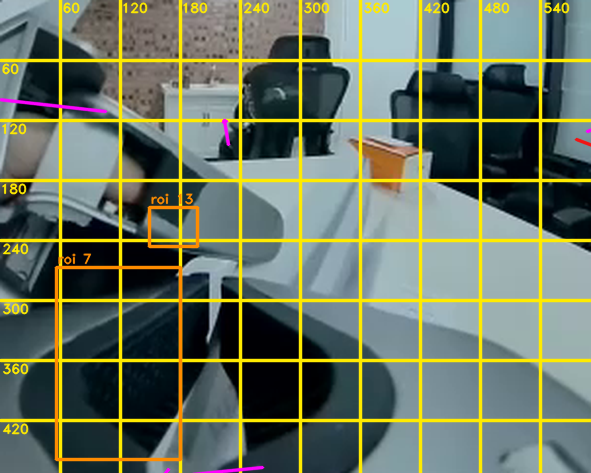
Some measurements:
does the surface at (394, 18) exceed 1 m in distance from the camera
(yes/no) Yes
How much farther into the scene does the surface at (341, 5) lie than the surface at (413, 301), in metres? Roughly 2.09 m
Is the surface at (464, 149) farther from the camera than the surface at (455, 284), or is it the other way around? The surface at (464, 149)
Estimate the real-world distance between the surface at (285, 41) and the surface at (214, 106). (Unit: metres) Roughly 1.33 m
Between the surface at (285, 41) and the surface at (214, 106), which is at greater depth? The surface at (214, 106)
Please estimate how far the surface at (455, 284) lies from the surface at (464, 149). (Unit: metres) Roughly 1.43 m
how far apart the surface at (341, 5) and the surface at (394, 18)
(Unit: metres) Roughly 0.78 m
